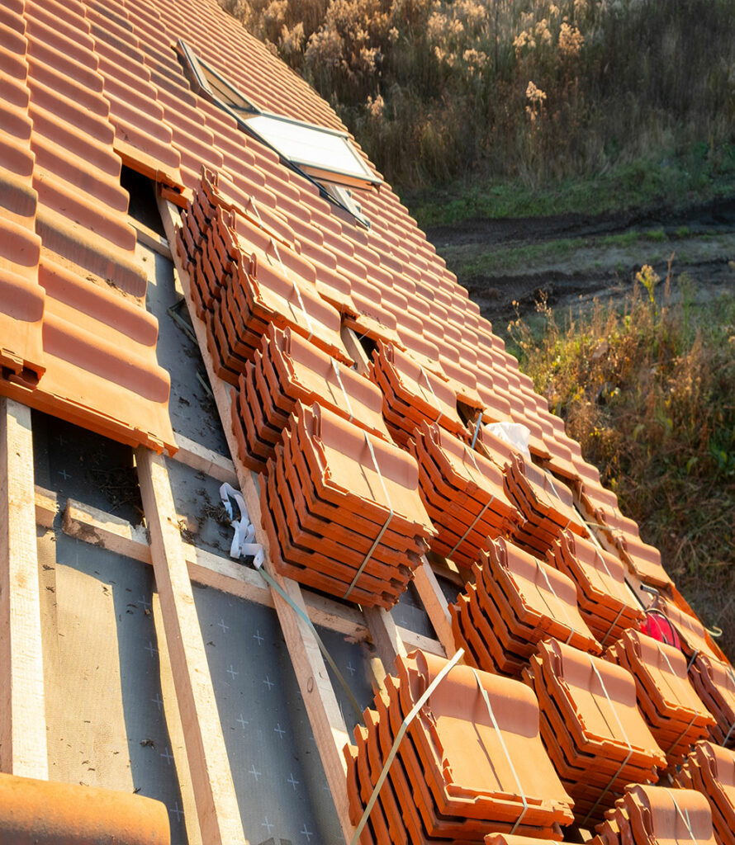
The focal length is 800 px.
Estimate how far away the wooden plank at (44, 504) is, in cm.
279.7
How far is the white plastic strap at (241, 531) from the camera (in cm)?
334.2
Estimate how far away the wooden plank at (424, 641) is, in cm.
369.1
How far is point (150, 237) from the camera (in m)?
4.54
